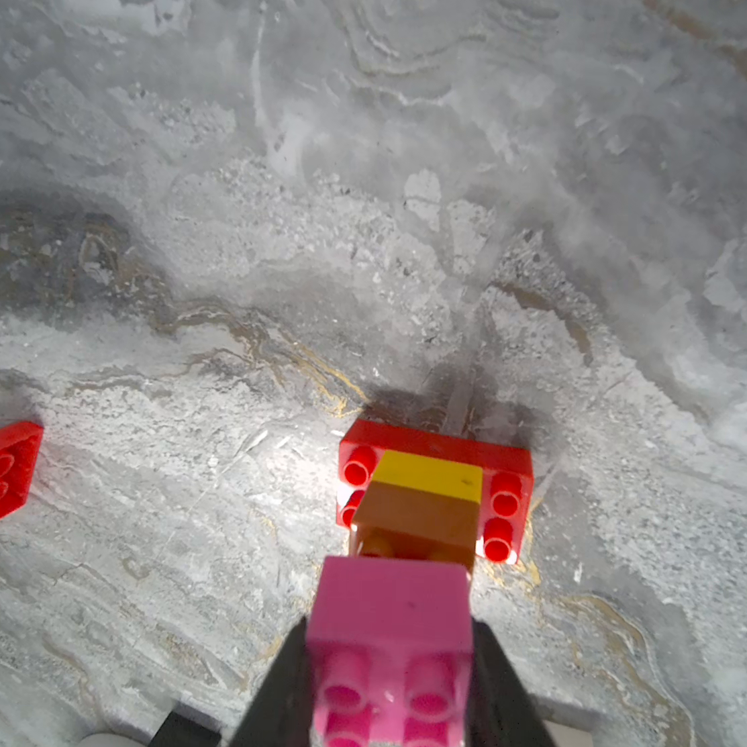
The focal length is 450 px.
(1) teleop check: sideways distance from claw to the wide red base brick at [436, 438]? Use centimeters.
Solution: Right: 1.4 centimeters
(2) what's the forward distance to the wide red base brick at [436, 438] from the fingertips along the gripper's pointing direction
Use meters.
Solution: Approx. 0.073 meters
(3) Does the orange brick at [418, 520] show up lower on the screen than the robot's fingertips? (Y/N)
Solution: N
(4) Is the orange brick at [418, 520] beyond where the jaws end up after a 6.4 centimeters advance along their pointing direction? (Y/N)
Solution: N
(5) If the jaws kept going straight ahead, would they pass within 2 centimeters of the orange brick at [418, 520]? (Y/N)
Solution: Y
